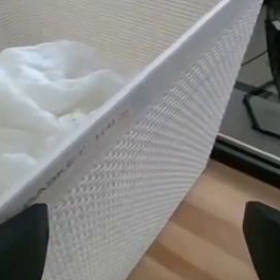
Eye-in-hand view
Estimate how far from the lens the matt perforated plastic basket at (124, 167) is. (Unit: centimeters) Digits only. 15.9
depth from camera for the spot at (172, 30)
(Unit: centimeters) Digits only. 31.7
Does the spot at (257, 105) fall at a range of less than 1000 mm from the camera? no
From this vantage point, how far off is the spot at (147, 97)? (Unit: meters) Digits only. 0.144
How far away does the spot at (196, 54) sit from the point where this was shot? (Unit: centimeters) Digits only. 16.9
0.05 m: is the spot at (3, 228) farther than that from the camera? yes
